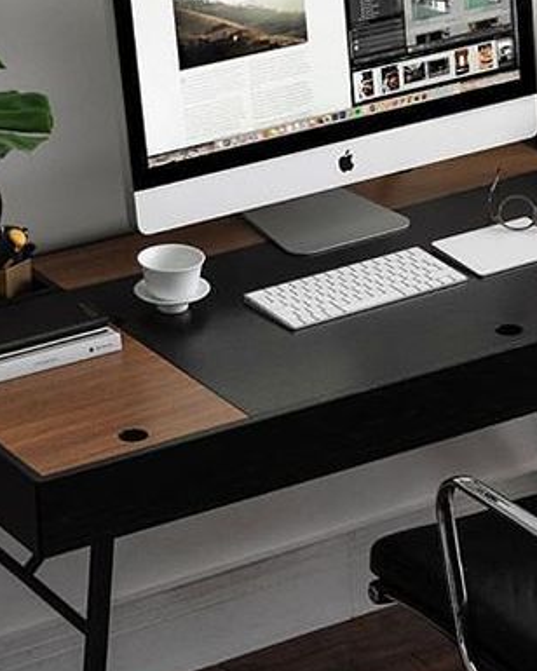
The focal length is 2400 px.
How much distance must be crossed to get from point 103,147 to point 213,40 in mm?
342

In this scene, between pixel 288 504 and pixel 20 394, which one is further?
pixel 288 504

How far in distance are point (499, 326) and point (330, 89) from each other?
44 centimetres

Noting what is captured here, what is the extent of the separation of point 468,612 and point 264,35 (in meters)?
0.83

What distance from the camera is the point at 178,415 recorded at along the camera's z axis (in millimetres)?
2836

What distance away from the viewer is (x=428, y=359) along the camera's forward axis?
2.93m

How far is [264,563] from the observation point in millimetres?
3697

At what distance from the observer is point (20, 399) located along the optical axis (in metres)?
2.90

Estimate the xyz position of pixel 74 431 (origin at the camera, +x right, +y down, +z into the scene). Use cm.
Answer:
(-23, 11, 281)

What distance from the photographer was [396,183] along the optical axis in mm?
3492

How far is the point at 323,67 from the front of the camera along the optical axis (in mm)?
3212

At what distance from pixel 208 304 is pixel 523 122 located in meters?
0.59

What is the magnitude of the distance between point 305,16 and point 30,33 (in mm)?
376

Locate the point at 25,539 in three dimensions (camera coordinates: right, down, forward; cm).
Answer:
(-28, 23, 275)

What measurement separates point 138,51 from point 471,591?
0.80 m

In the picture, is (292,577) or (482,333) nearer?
(482,333)

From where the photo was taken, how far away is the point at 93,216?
341 cm

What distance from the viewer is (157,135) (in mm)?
3087

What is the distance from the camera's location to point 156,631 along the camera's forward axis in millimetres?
3628

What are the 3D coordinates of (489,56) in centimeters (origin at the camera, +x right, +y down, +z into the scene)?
(31, -39, 336)
